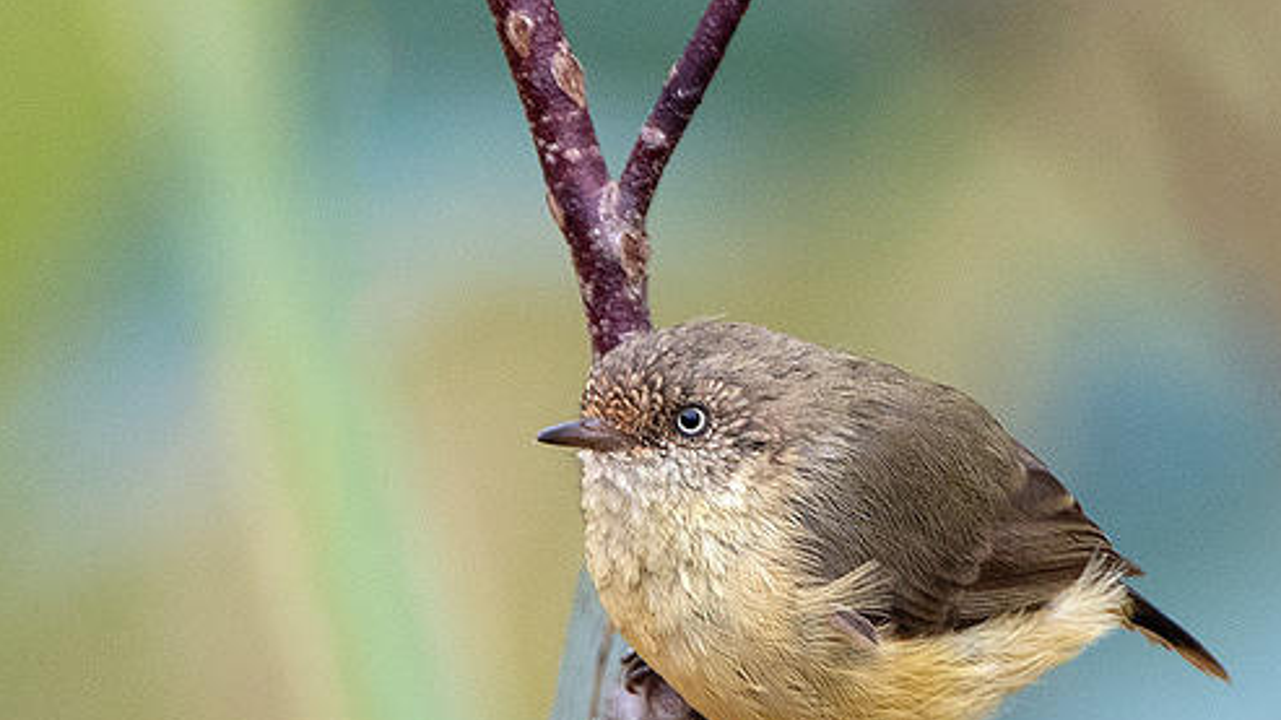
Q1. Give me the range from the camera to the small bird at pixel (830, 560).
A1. about 30.1 cm

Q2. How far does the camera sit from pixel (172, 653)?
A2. about 33.1 cm

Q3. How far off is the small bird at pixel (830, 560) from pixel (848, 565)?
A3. about 0.3 cm

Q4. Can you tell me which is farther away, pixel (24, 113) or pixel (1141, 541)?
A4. pixel (1141, 541)

